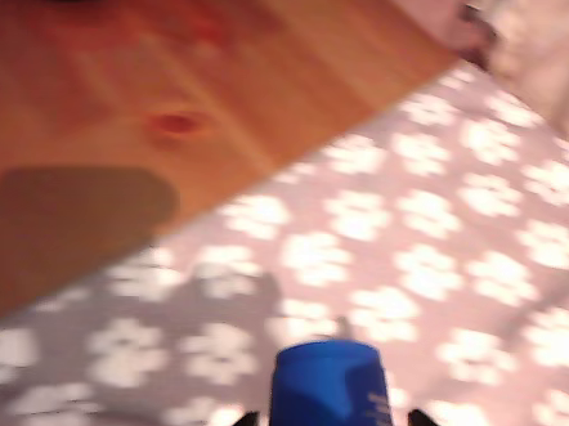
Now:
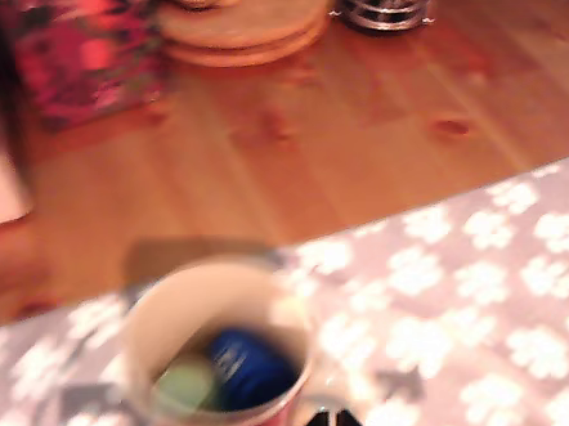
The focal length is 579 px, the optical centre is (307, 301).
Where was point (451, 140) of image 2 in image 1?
[175, 144]
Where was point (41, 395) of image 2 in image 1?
out of view
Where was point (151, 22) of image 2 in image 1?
out of view
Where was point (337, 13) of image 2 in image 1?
out of view
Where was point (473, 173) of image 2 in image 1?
[205, 188]
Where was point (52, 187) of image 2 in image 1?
out of view
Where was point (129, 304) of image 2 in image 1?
out of view
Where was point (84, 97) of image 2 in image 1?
out of view
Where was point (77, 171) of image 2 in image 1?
out of view
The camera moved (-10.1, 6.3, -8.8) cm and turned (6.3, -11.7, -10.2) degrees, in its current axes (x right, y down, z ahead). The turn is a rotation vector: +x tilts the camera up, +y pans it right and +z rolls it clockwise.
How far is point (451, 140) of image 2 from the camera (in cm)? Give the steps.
Match in image 1: (175, 144)
Lens distortion: small
With the camera's turn undone = (175, 144) rotated by (-6.3, 11.7, 10.2) degrees = (319, 203)
Parallax in x = 319 - 451 = -132 px
Pixels from centre = 319 - 307 = 12 px
Depth = (focal length * move right - pixels from centre * move ahead) / parallax = (579 * (-10.1) - 12 * (-8.8)) / (-132) = (-5847.9 - (-105.6)) / (-132) = -5742.3 / (-132) = 43.5 cm
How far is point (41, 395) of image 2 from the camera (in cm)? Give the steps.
Match in image 1: out of view, so can't triangulate
Depth ~ 30.9 cm
